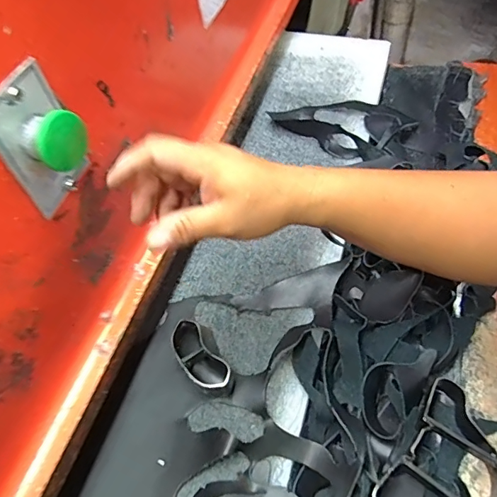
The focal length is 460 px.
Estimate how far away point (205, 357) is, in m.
0.44
